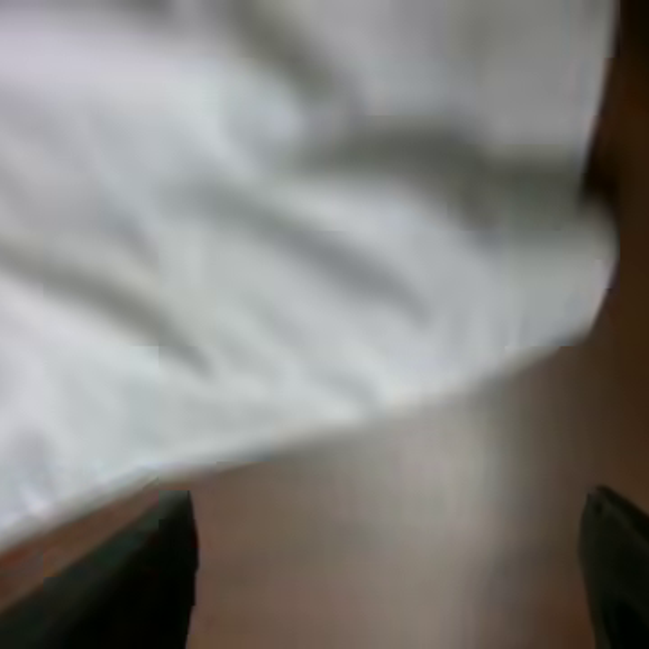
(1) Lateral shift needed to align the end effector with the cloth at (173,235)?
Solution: About 6.9 centimeters to the left.
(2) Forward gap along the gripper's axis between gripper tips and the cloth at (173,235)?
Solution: Close to 11.3 centimeters.
